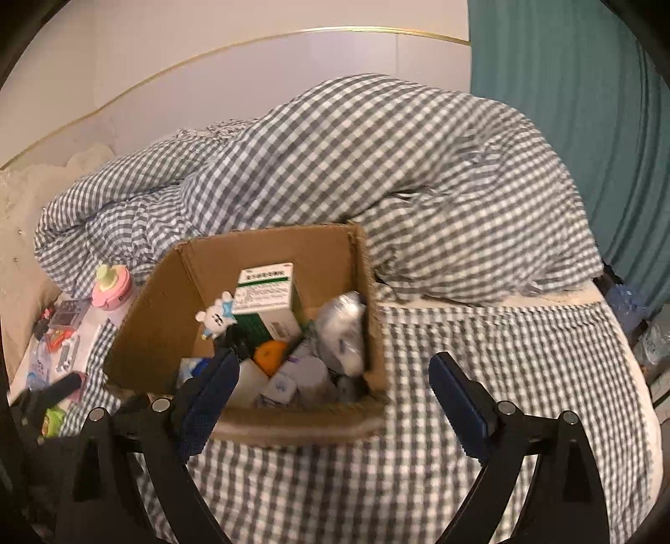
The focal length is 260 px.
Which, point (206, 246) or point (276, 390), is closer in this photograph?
point (276, 390)

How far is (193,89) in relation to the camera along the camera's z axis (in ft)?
2.772

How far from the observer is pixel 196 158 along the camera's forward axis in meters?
0.439

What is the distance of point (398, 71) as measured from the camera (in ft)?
2.595

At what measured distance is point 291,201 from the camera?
1.061ft

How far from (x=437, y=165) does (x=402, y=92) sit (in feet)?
0.388

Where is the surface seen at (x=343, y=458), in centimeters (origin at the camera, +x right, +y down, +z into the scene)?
(1.0, 19.9, 23.9)

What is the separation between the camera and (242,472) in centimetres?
22.5

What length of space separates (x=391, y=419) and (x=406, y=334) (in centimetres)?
13.1

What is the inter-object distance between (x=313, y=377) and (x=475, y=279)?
10.11 inches

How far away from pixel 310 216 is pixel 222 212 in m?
0.122

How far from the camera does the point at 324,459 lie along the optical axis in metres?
0.240

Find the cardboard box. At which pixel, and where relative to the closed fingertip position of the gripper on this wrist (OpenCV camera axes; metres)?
[159, 327], offset (-0.226, 0.023, 0.145)

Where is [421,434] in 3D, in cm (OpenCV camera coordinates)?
(10.2, 18.0, 25.1)

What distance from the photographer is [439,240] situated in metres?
0.314

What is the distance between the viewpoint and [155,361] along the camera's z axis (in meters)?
0.257

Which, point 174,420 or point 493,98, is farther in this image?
point 493,98

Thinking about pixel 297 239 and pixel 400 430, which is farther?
pixel 297 239
